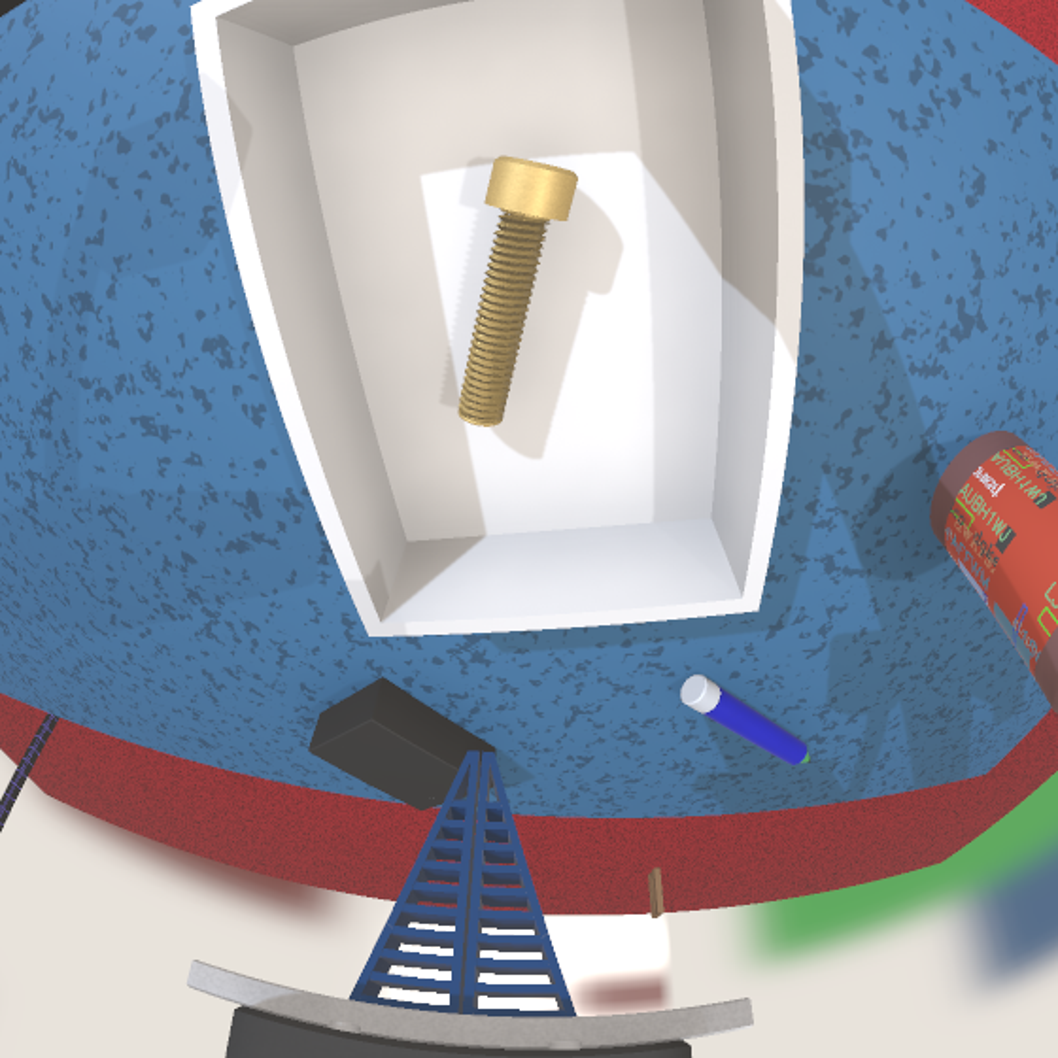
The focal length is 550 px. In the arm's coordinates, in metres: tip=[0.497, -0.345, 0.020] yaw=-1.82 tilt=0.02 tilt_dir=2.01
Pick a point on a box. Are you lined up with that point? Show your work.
Box: pixel (395, 743)
Where the gripper would land: (509, 486)
Offset right in the picture: about -0.063 m
Offset up in the picture: about -0.149 m
Picture right, in the arm's axes = (cos(yaw), sin(yaw)) = (cos(-1.82), sin(-1.82)) = (-0.247, -0.969)
Picture up, in the arm's axes = (-sin(yaw), cos(yaw)) = (0.969, -0.247)
Move = offset right * picture right + offset up * picture up = -0.063 * (-0.247, -0.969) + (-0.149) * (0.969, -0.247) = (-0.129, 0.098) m
Target = tip + move = (0.497, -0.345) + (-0.129, 0.098) = (0.368, -0.247) m
Length of the move = sqrt((-0.129)^2 + 0.098^2) = 0.162 m
Lined up (within 0.02 m)? 0.162 >= 0.02, so no
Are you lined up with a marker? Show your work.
Marker: pixel (743, 720)
Where the gripper would land: (509, 486)
Offset right in the picture: about 0.133 m
Offset up in the picture: about -0.142 m
Picture right, in the arm's axes = (cos(yaw), sin(yaw)) = (cos(-1.82), sin(-1.82)) = (-0.247, -0.969)
Picture up, in the arm's axes = (-sin(yaw), cos(yaw)) = (0.969, -0.247)
Move = offset right * picture right + offset up * picture up = 0.133 * (-0.247, -0.969) + (-0.142) * (0.969, -0.247) = (-0.170, -0.094) m
Target = tip + move = (0.497, -0.345) + (-0.170, -0.094) = (0.327, -0.439) m
Length of the move = sqrt((-0.170)^2 + (-0.094)^2) = 0.194 m
Lined up (within 0.02 m)? 0.194 >= 0.02, so no
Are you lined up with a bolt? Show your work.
Bolt: pixel (511, 278)
Where the gripper would land: (509, 486)
Offset right in the picture: about 0.001 m
Offset up in the picture: about 0.084 m
Picture right, in the arm's axes = (cos(yaw), sin(yaw)) = (cos(-1.82), sin(-1.82)) = (-0.247, -0.969)
Picture up, in the arm's axes = (-sin(yaw), cos(yaw)) = (0.969, -0.247)
Move = offset right * picture right + offset up * picture up = 0.001 * (-0.247, -0.969) + 0.084 * (0.969, -0.247) = (0.081, -0.022) m
Target = tip + move = (0.497, -0.345) + (0.081, -0.022) = (0.578, -0.367) m
Length of the move = sqrt(0.081^2 + (-0.022)^2) = 0.084 m
Lined up (within 0.02 m)? 0.084 >= 0.02, so no
